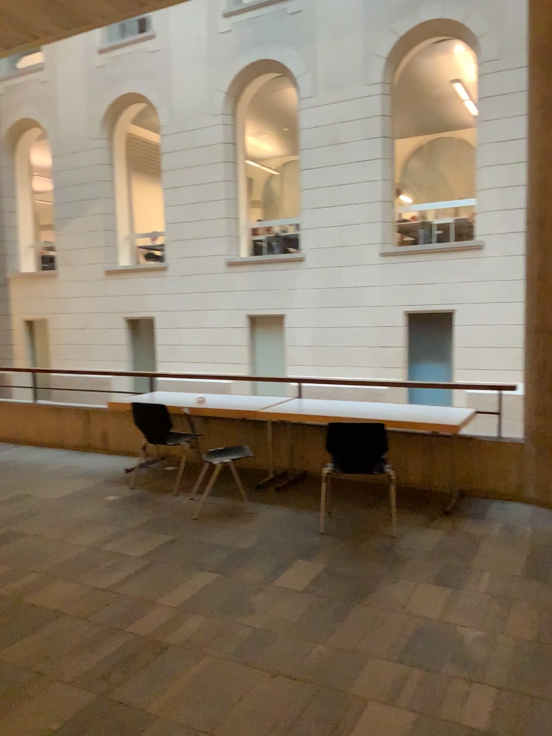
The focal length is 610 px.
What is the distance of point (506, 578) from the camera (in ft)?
11.7

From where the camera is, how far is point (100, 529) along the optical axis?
4492 millimetres

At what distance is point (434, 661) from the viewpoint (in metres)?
2.74

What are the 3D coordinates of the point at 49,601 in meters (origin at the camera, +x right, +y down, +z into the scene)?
(-1.26, 1.30, 3.38)

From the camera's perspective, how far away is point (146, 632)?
3029 mm

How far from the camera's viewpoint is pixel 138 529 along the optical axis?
14.7ft

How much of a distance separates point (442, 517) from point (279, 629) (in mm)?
1987

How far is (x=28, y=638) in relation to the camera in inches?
118

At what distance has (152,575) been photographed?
3695 mm

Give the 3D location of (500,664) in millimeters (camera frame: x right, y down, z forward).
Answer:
(992, 1326, 2713)

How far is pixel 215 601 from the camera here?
336 centimetres

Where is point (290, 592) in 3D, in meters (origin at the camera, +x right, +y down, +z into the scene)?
(0.07, 1.28, 3.44)

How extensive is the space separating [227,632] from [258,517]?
1.71 metres

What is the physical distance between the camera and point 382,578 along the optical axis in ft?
11.8
